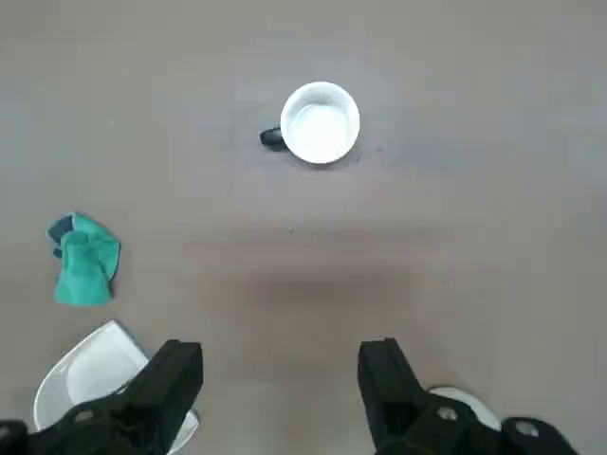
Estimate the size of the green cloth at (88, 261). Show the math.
Real size ~ 12.6 cm
Opposite edges: (83, 305), (93, 221)
Size in the image = sqrt((93 - 83)**2 + (305 - 221)**2) = 85 px
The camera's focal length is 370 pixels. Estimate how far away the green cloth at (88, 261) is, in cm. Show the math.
Distance = focal length * real size / size in the image = 370 * 12.6 / 85 = 54.8 cm
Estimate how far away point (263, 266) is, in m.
0.560
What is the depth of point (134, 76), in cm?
51.0
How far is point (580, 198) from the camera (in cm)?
54.3
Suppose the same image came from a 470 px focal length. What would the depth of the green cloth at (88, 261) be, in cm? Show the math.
Distance = focal length * real size / size in the image = 470 * 12.6 / 85 = 69.7 cm
